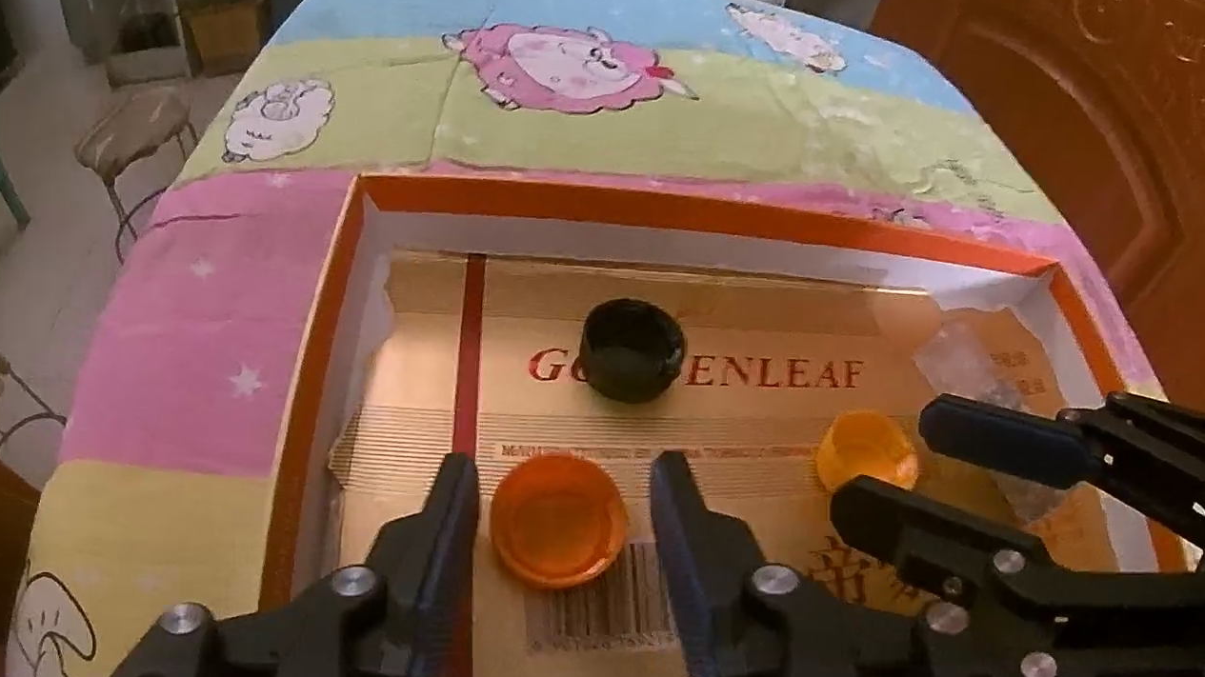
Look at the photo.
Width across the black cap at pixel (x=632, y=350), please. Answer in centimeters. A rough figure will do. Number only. 3
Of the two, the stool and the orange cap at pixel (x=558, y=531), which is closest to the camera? orange cap
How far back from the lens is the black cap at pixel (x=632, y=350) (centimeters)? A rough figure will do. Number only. 17
